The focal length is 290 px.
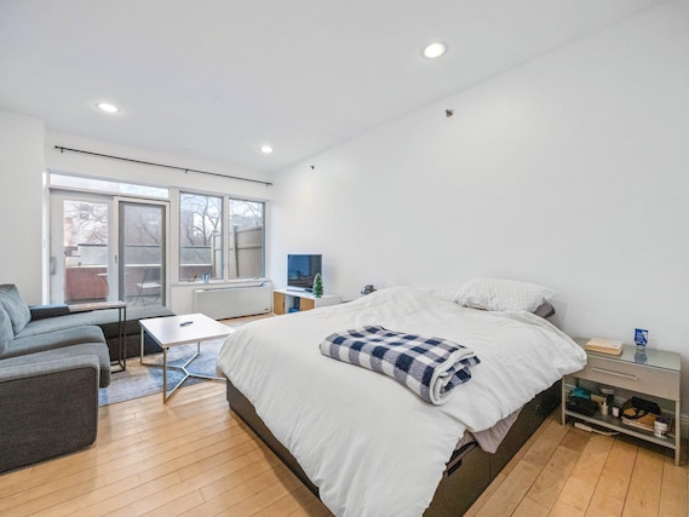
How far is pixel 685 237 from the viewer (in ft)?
6.46

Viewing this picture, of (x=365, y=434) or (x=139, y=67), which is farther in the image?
(x=139, y=67)

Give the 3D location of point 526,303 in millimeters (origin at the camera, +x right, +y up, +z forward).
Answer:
(1370, -340, 2295)

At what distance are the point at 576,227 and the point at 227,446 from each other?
2.95m

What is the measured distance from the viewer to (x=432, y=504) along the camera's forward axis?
1.10m

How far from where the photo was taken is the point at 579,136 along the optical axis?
235 centimetres

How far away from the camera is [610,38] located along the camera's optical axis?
222cm

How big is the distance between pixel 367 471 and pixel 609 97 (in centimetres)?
292

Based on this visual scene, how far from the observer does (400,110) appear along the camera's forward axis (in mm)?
3369

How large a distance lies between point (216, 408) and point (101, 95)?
10.5ft

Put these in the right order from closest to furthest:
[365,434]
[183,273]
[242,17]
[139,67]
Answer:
[365,434] → [242,17] → [139,67] → [183,273]

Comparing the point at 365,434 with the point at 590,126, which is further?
the point at 590,126

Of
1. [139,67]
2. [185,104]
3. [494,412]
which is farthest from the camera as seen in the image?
[185,104]

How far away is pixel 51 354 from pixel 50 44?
7.58ft

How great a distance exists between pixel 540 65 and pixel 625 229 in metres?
1.49

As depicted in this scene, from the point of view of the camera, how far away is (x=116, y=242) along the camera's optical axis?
416 centimetres

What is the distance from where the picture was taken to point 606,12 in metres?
2.08

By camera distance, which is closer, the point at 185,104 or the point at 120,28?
the point at 120,28

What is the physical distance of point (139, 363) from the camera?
2984 millimetres

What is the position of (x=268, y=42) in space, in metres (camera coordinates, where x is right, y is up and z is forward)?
(-0.59, 1.64, 2.20)

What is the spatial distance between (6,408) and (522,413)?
9.30 feet

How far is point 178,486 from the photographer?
145 centimetres

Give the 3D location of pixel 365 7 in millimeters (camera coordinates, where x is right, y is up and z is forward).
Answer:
(125, 1631, 1912)
